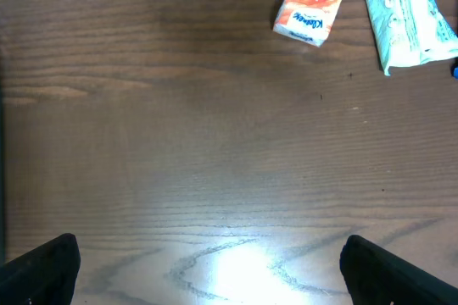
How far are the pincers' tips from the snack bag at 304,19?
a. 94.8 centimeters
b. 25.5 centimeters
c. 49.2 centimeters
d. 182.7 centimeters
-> b. 25.5 centimeters
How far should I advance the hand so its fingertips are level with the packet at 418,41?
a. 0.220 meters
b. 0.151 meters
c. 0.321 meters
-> a. 0.220 meters
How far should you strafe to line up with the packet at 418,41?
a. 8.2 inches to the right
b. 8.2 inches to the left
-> a. 8.2 inches to the right
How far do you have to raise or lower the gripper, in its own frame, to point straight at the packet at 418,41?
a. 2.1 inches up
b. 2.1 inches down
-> a. 2.1 inches up
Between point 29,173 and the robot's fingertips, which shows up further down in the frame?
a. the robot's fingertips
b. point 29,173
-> a. the robot's fingertips
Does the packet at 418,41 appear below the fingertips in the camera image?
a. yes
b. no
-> b. no
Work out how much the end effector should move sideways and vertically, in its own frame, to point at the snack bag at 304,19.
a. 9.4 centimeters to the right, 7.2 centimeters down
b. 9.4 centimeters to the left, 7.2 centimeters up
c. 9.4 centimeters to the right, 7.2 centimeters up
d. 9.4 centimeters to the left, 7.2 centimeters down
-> c. 9.4 centimeters to the right, 7.2 centimeters up
